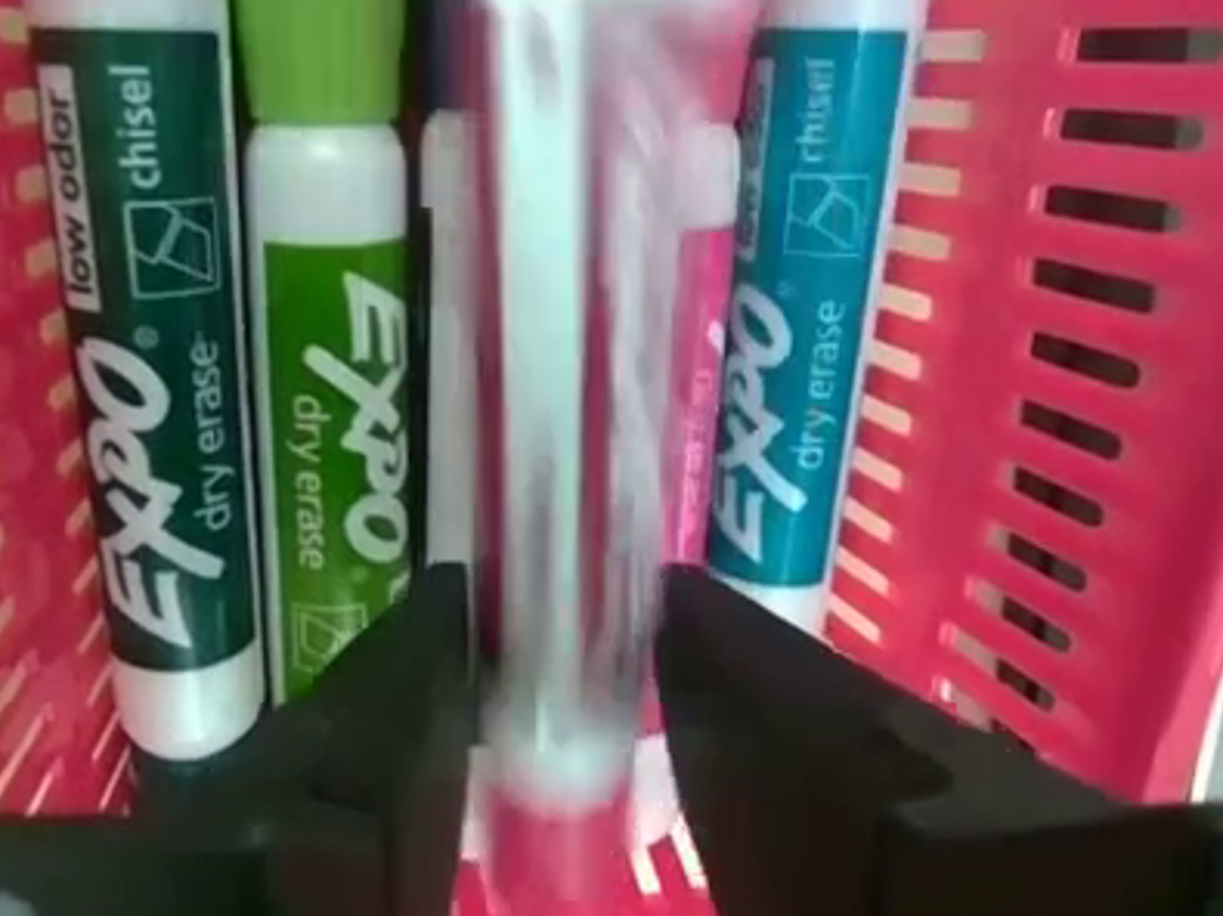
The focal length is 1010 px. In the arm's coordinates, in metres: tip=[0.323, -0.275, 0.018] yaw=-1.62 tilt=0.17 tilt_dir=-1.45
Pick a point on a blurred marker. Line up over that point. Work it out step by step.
Blurred marker: pixel (561, 419)
Spot straight below the gripper: (561, 594)
Error right in the picture ≈ -0.002 m
Error up in the picture ≈ 0.022 m
Picture right, in the arm's axes = (cos(yaw), sin(yaw)) = (cos(-1.62), sin(-1.62)) = (-0.049, -0.999)
Picture up, in the arm's axes = (-sin(yaw), cos(yaw)) = (0.999, -0.049)
Move = error right · picture right + error up · picture up = -0.002 · (-0.049, -0.999) + 0.022 · (0.999, -0.049) = (0.022, 0.001) m
Target = tip + move = (0.323, -0.275) + (0.022, 0.001) = (0.345, -0.274) m
Distance to move = √(0.022² + 0.001²) = 0.022 m
Lined up before the move (within 0.02 m)? 0.022 ≥ 0.02, so no
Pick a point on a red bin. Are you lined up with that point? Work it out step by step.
Red bin: pixel (1020, 326)
Spot straight below the gripper: (561, 594)
Error right in the picture ≈ 0.047 m
Error up in the picture ≈ 0.029 m
Picture right, in the arm's axes = (cos(yaw), sin(yaw)) = (cos(-1.62), sin(-1.62)) = (-0.049, -0.999)
Picture up, in the arm's axes = (-sin(yaw), cos(yaw)) = (0.999, -0.049)
Move = error right · picture right + error up · picture up = 0.047 · (-0.049, -0.999) + 0.029 · (0.999, -0.049) = (0.027, -0.048) m
Target = tip + move = (0.323, -0.275) + (0.027, -0.048) = (0.350, -0.323) m
Distance to move = √(0.027² + (-0.048)²) = 0.055 m
Lined up (within 0.02 m)? 0.055 ≥ 0.02, so no
